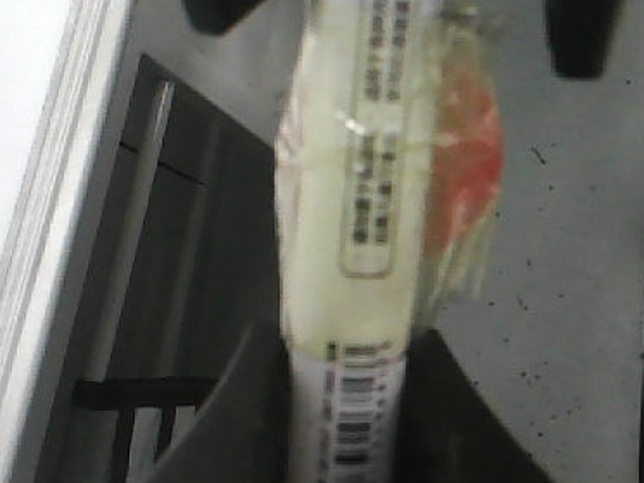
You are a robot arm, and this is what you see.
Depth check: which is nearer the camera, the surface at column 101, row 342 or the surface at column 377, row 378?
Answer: The surface at column 377, row 378 is nearer the lens.
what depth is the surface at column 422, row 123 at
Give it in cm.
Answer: About 8.9 centimetres from the camera.
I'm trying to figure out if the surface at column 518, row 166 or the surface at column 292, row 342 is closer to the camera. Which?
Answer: It looks like the surface at column 292, row 342 is nearer.
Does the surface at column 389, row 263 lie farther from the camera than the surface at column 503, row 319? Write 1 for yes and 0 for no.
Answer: 0
